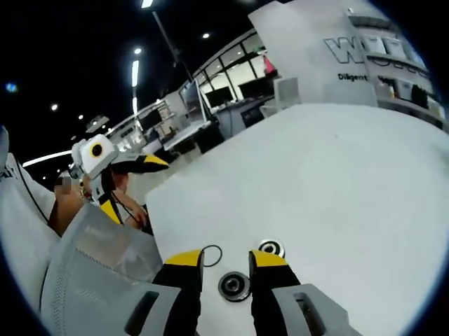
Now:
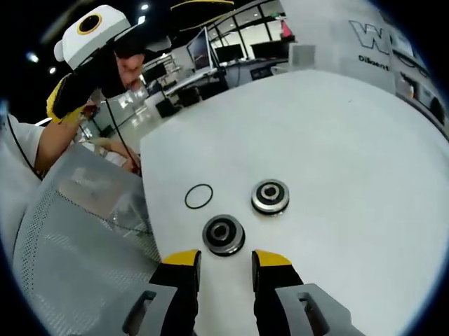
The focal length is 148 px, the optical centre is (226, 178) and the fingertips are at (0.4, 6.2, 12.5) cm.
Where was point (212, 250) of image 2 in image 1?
[227, 298]
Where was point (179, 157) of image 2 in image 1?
[187, 219]
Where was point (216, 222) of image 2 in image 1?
[228, 278]
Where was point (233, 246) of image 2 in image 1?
[244, 294]
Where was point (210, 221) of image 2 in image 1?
[223, 277]
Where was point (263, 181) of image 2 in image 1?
[262, 241]
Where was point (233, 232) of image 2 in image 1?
[243, 284]
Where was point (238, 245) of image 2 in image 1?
[248, 293]
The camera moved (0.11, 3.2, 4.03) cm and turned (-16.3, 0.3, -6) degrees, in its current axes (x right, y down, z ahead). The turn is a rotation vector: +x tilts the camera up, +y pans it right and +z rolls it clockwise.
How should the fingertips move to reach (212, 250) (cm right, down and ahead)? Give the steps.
Same point in image 1: (227, 298)
Lens distortion: too large to triangulate
Estimated depth ≈ 13.2 cm
Right of the camera ≈ -1.3 cm
Down from the camera ≈ 6.9 cm
From the fingertips = (right, down, depth) - fingertips = (-1.3, 6.9, 13.2) - (0.4, 6.2, 12.5) = (-1.7, 0.7, 0.7) cm
Is that point where the fingertips would close? maybe
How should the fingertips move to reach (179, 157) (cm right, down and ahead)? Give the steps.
Same point in image 1: (187, 219)
Lens distortion: too large to triangulate
Estimated depth ≈ 29.3 cm
Right of the camera ≈ -9.5 cm
Down from the camera ≈ -4.3 cm
From the fingertips = (right, down, depth) - fingertips = (-9.5, -4.3, 29.3) - (0.4, 6.2, 12.5) = (-9.9, -10.5, 16.8) cm
Is that point where the fingertips would close? no
